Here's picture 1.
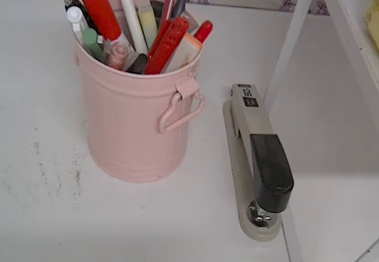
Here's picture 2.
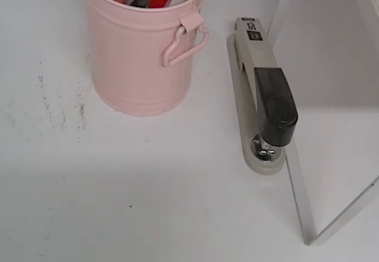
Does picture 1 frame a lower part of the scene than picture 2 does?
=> no
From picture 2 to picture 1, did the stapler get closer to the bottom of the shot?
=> yes
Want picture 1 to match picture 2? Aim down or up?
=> down
